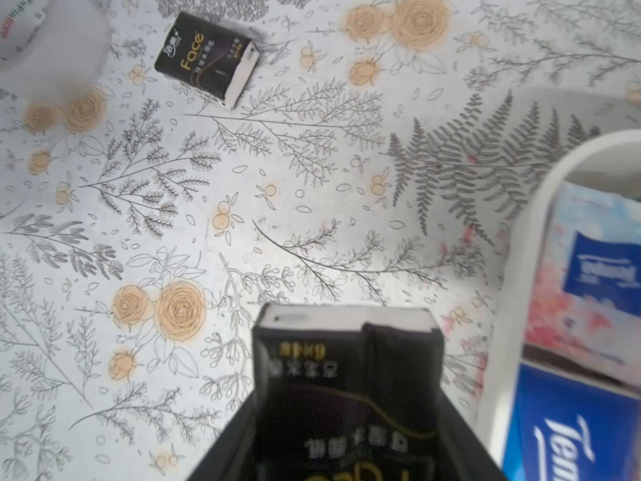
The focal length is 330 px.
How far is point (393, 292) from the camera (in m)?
0.216
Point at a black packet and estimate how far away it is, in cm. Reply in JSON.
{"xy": [209, 57], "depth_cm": 23.6}
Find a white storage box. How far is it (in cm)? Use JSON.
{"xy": [624, 160], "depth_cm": 15.9}
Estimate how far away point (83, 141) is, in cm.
26.6
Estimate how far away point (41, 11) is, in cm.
28.1
